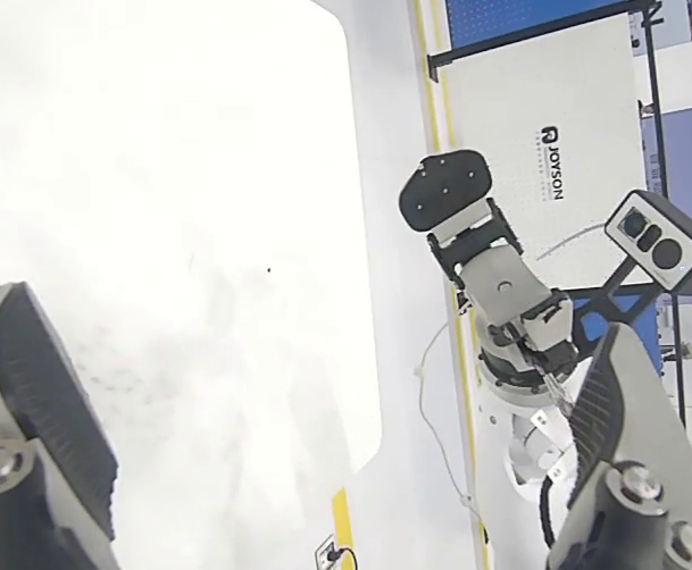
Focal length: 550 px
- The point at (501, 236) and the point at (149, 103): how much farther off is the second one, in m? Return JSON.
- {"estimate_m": 0.075}
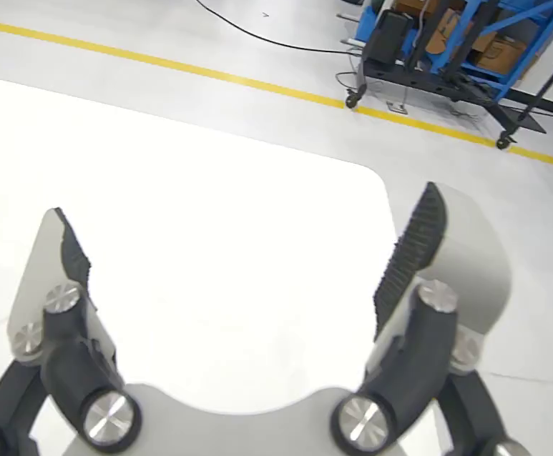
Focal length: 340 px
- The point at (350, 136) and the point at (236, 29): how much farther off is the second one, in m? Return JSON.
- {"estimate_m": 0.655}
